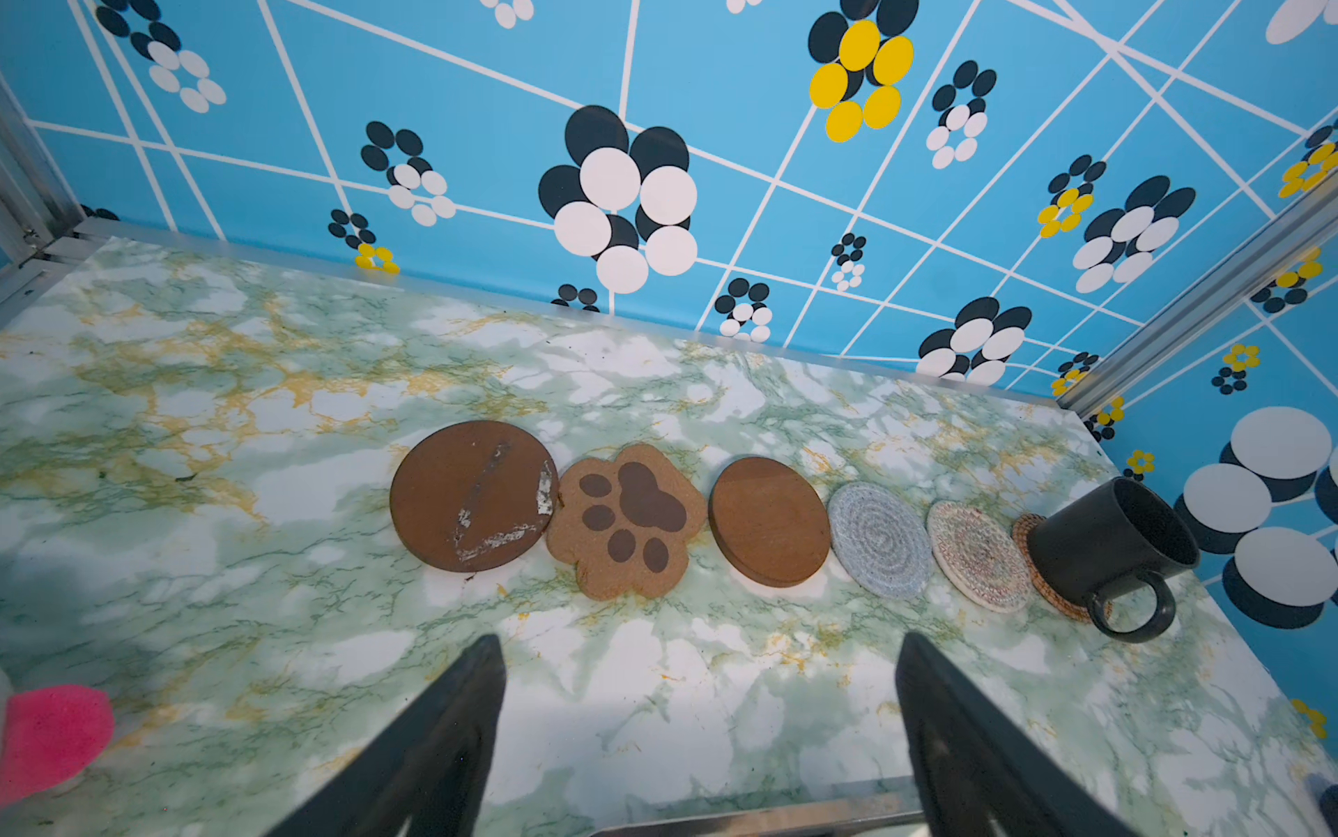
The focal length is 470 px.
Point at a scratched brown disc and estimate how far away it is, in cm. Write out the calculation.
Position in the image: (476, 478)
Edges: (473, 421), (473, 572)
Span in the image = 572 - 421 = 151 px
Physical span ≈ 11.3 cm
Distance from the camera = focal length · physical span / span in the image = 470 · 11.3 / 151 = 35.2 cm
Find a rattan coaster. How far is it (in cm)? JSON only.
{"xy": [978, 556], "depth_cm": 45.7}
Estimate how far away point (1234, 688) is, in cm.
46.4
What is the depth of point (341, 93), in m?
0.373
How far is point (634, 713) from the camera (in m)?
0.297
